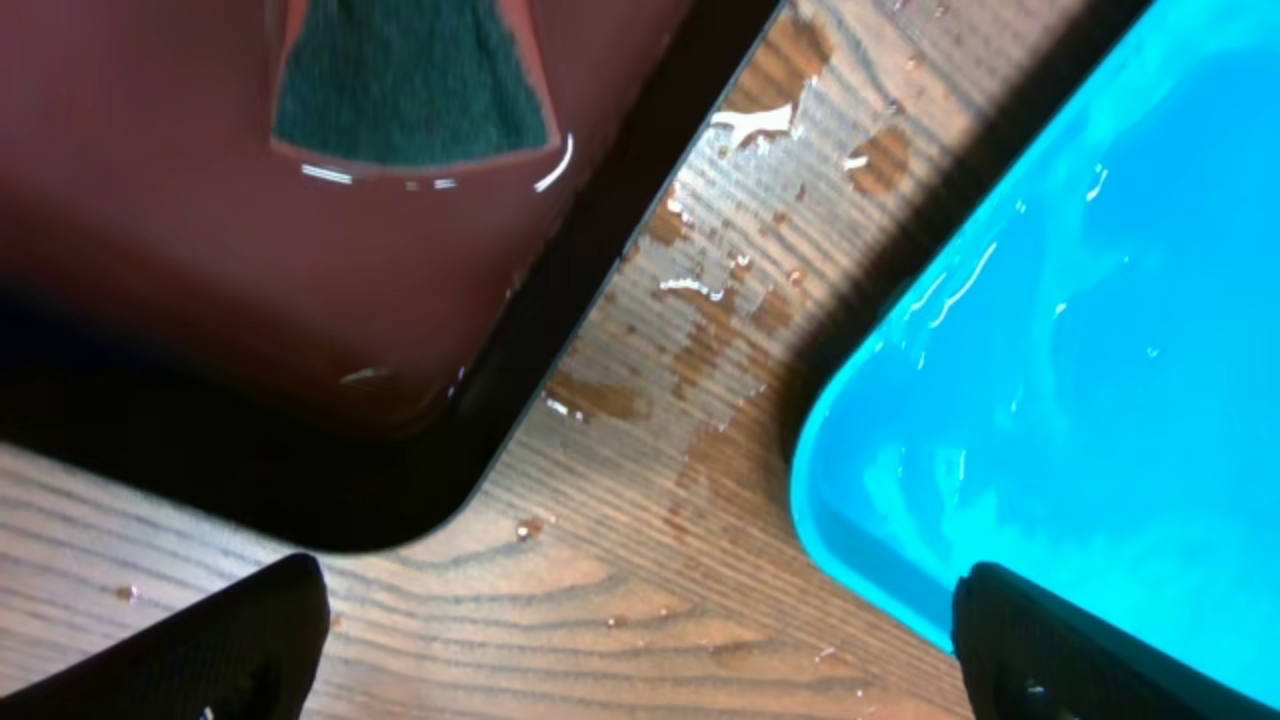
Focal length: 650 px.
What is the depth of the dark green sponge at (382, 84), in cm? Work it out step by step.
Physical span ≈ 4.1 cm
Opposite edges: (281, 84), (531, 84)
Span in the image = 531 - 281 = 250 px
Depth = focal length · physical span / span in the image = 650 · 4.1 / 250 = 10.7 cm
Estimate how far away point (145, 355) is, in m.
0.140
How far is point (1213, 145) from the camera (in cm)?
18.4
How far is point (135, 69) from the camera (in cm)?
12.4
